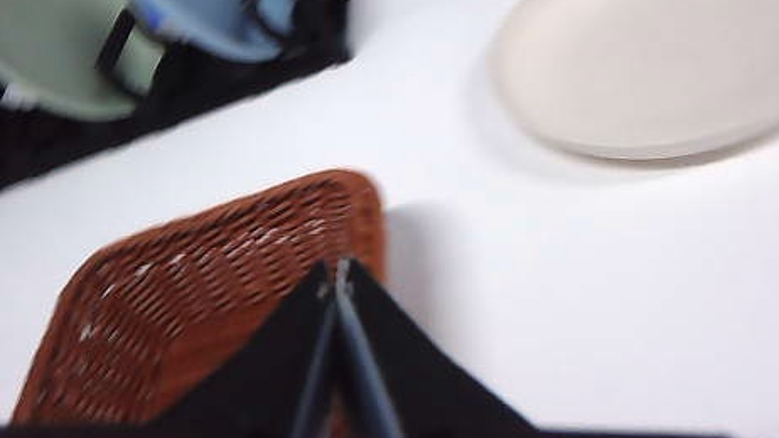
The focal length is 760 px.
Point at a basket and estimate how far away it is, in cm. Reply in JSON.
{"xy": [208, 288], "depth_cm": 43.4}
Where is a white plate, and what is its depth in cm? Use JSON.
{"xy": [678, 36], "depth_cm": 44.2}
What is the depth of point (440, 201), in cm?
44.1
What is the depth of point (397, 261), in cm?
42.1
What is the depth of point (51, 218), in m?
0.636
